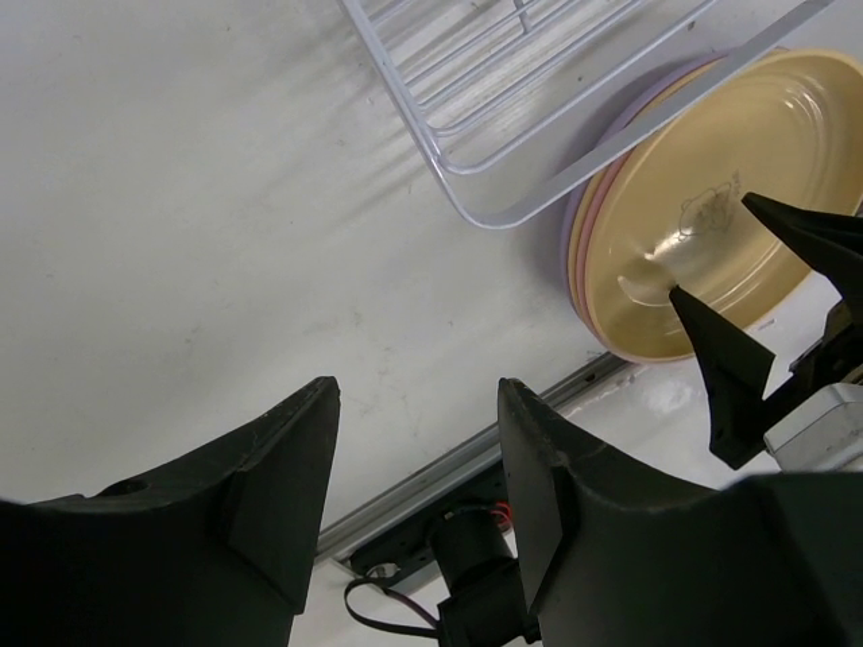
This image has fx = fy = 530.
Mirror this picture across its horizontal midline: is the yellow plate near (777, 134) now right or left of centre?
Right
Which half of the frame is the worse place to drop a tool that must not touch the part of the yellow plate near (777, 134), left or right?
Right
